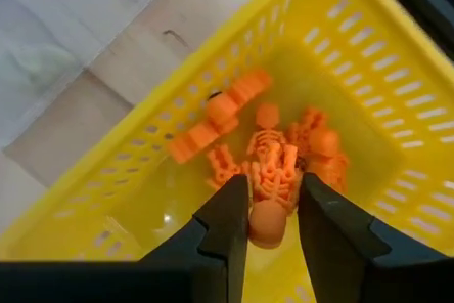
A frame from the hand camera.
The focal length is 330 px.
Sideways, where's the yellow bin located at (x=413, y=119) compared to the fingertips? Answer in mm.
right 63 mm

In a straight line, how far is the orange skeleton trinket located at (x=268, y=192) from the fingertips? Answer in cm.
~1.0 cm

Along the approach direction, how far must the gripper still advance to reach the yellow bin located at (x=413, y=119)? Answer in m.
~0.044 m

